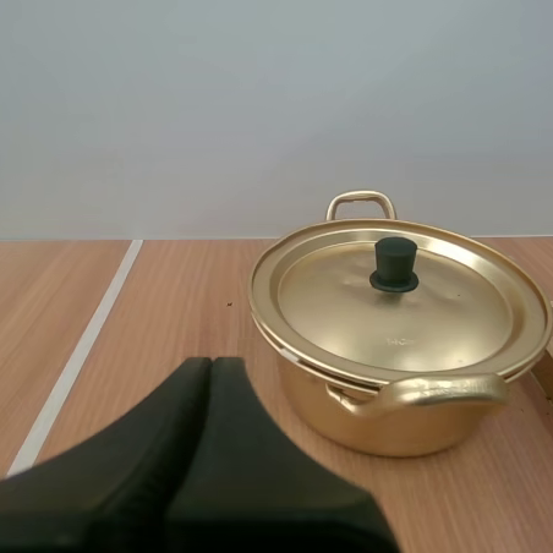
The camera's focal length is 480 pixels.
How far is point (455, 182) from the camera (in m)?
0.46
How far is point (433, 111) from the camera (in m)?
0.42
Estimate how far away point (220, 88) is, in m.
0.42
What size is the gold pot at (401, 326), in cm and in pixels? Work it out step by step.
Physical size ≈ 15.9 cm
Edge pixels: (255, 266), (507, 391)
Size in pixels = √((507 - 255)² + (391 - 266)²) = 281 px
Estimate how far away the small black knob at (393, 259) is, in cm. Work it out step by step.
Physical size ≈ 3.1 cm
Edge pixels: (393, 237), (393, 291)
Size in pixels = 291 - 237 = 54 px
Depth = focal length × physical size / size in pixels = 480 × 3.1 / 54 = 27.6 cm
